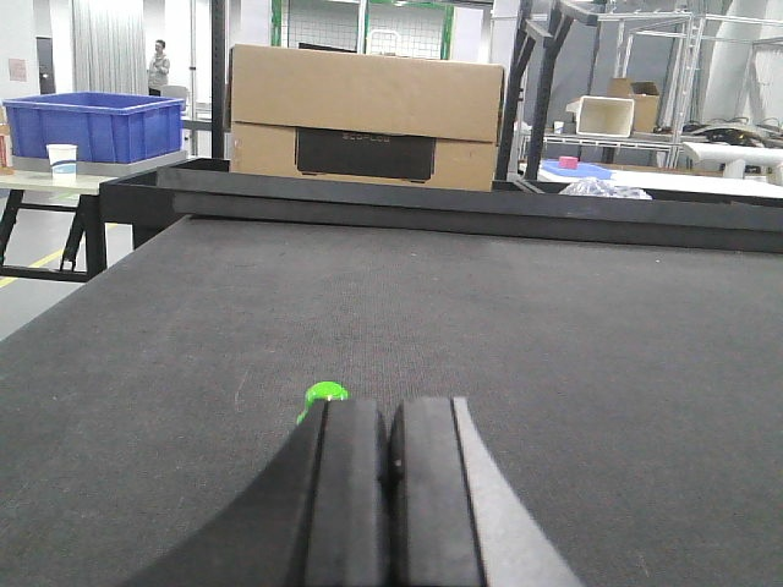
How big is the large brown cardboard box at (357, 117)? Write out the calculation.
Real size ≈ 44.7 cm
Opposite edges: (231, 107), (497, 129)
Size in pixels = √((497 - 231)² + (129 - 107)²) = 267 px
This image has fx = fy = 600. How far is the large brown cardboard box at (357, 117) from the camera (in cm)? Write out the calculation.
Depth = focal length · real size / size in pixels = 600 · 44.7 / 267 = 100.4 cm
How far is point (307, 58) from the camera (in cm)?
99.9
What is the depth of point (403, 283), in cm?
75.8
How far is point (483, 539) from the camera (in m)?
0.077
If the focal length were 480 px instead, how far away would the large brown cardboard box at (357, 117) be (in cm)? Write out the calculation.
Depth = focal length · real size / size in pixels = 480 · 44.7 / 267 = 80.4 cm
